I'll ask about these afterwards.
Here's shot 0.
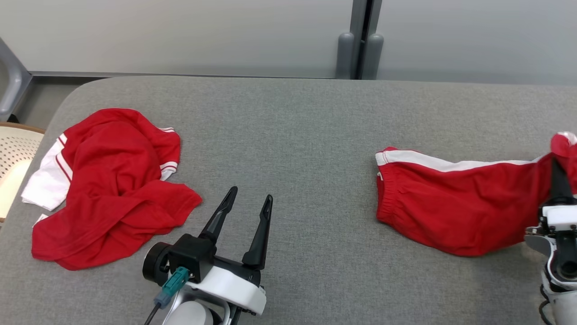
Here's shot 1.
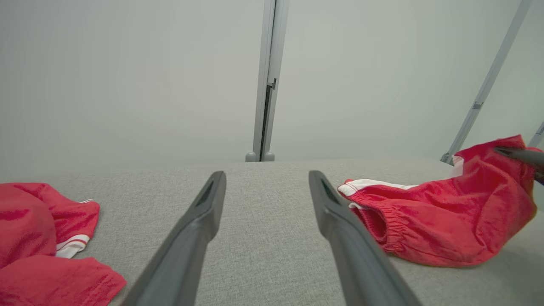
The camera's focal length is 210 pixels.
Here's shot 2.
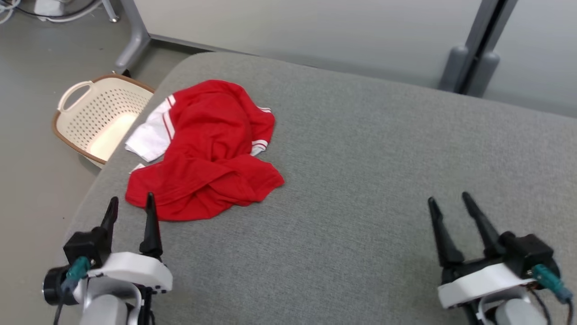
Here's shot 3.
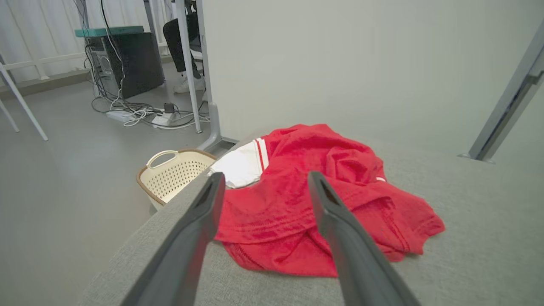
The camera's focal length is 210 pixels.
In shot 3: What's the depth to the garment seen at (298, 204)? 8.1 inches
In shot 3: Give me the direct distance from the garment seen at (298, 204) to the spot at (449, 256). 6.0 inches
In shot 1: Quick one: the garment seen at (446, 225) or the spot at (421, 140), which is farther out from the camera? the spot at (421, 140)
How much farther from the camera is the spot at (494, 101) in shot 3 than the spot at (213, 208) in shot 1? 18.3 inches
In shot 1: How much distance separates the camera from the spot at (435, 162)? 22.7 inches
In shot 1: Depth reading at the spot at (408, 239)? 9.0 inches
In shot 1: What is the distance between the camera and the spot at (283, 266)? 8.6 inches
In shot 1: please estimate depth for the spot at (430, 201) 11.5 inches
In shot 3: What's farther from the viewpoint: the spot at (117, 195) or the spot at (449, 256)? the spot at (117, 195)
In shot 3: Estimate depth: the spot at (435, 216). 8.2 inches
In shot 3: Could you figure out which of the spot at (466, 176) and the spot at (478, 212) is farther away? the spot at (466, 176)
